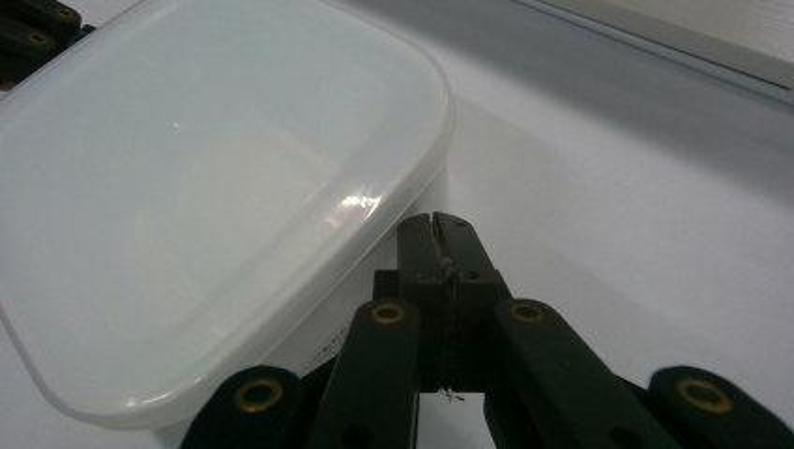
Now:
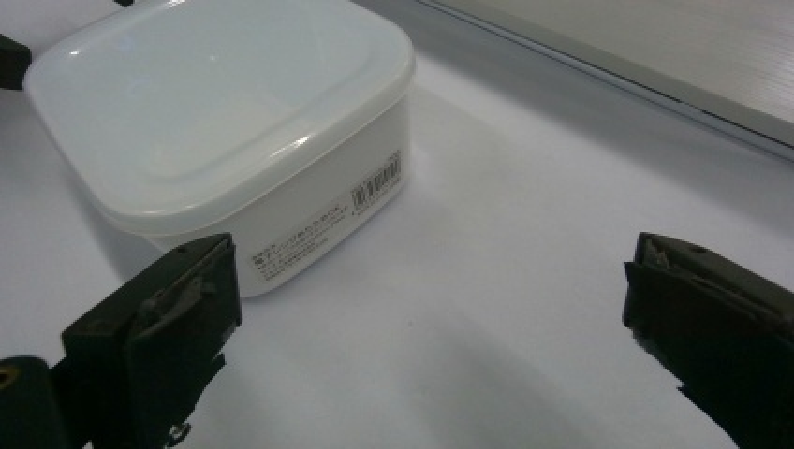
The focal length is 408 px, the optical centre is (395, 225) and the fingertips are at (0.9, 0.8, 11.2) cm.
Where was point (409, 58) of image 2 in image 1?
[445, 106]
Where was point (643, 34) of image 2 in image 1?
out of view
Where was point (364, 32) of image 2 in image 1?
[379, 69]
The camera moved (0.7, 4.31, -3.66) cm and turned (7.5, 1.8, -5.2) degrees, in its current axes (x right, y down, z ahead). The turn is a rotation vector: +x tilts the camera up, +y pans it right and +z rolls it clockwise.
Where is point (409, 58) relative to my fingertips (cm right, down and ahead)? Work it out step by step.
Match in image 1: (445, 106)
Lens distortion: small
With the camera's turn undone = (445, 106) rotated by (-7.5, -1.8, 5.2) degrees = (439, 167)
Disparity in y = 167 − 58 = 109 px
Pixels from centre = 167 − 225 = -58 px
Depth = (focal length × move down − pixels from centre × move ahead) / disparity = (408 × 4.31 − (-58) × (-3.66)) / 109 = (1758.48 − 212.28) / 109 = 1546.2 / 109 = 14.2 cm
Right of the camera = (x − centre x) × depth / focal length = (409 − 395) × 14.2 / 408 = 0.5 cm
Down from the camera = (y − centre y) × depth / focal length = (58 − 225) × 14.2 / 408 = -5.8 cm
Offset = (right, down, depth) − fingertips = (0.5, -5.8, 14.2) − (0.9, 0.8, 11.2) = (-0.4, -6.6, 3.0) cm
If I closed now, would that point be between the fingertips? no
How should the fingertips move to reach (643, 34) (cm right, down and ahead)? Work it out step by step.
Match in image 1: out of view, so can't triangulate
Depth by eye ≈ 21.4 cm
Right of the camera ≈ 13.2 cm
Down from the camera ≈ -10.2 cm
Offset = (right, down, depth) − fingertips = (13.2, -10.2, 21.4) − (0.9, 0.8, 11.2) = (12.3, -11.0, 10.2) cm
If I closed now, would that point be between the fingertips? no
